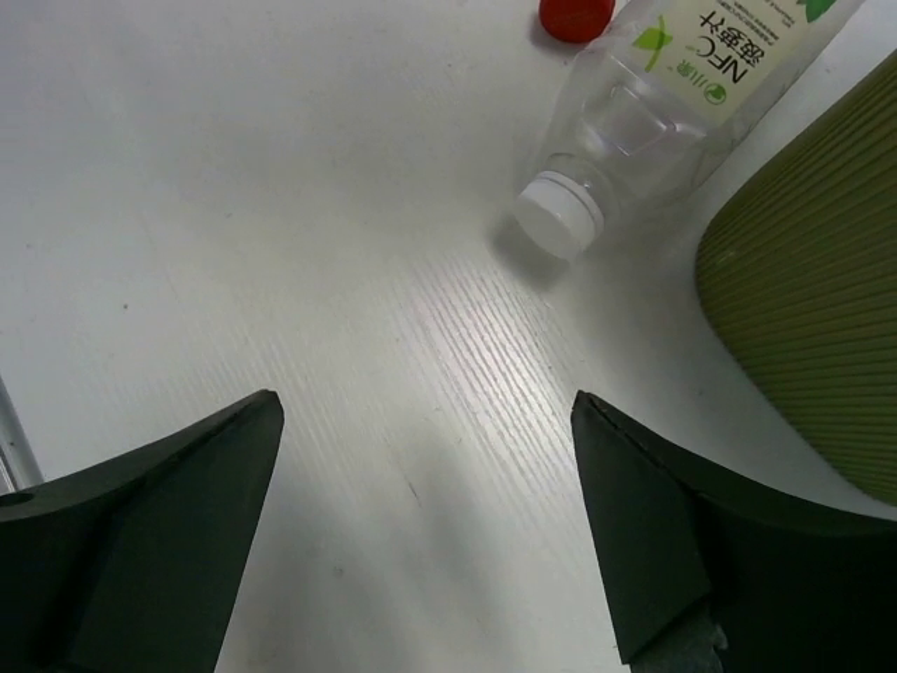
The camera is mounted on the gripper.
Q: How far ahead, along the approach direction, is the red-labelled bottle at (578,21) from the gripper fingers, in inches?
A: 9.5 in.
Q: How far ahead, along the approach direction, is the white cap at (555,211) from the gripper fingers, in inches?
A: 4.4 in.
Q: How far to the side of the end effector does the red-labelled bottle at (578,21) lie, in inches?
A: Right: 3.0 in.
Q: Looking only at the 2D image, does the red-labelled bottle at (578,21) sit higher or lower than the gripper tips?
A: Higher.
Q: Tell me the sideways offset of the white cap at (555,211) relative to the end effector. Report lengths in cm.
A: Right: 5.1 cm.
